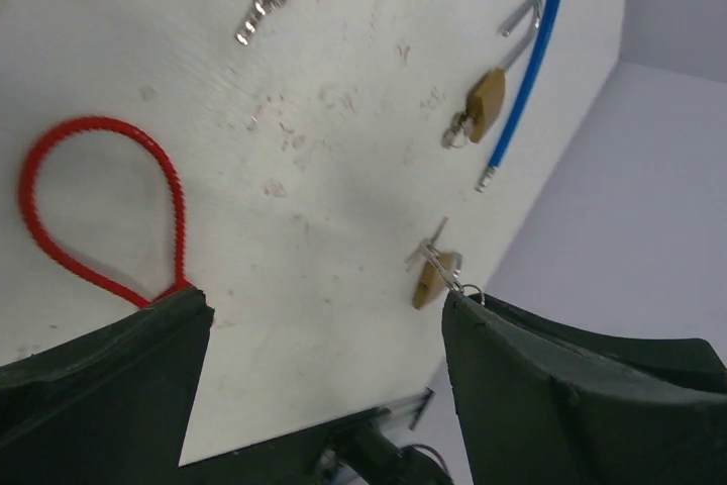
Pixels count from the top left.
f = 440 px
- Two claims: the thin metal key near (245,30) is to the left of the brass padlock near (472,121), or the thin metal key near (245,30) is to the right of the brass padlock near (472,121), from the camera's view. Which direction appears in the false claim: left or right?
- Right
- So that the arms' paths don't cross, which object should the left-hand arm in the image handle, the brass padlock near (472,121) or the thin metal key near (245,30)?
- The thin metal key
